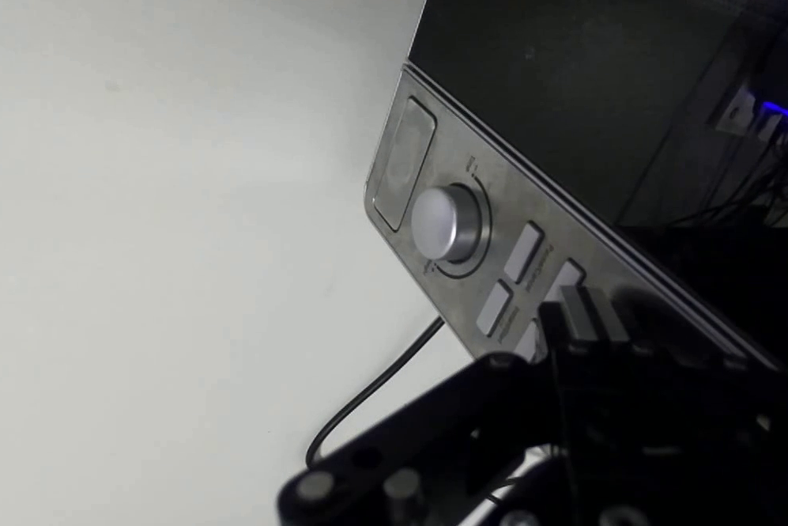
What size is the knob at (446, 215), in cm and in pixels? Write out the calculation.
Physical size ≈ 3.0 cm
Edge pixels: (446, 186), (446, 262)
Size in the image = 262 − 186 = 76 px
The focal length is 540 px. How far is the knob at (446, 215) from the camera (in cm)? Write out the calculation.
Distance = focal length × physical size ÷ size in the image = 540 × 3.0 ÷ 76 = 21.3 cm
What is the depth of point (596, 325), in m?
0.139
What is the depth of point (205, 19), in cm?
20.7
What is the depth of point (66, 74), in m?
0.194
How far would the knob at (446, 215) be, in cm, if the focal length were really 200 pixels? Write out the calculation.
Distance = focal length × physical size ÷ size in the image = 200 × 3.0 ÷ 76 = 7.9 cm
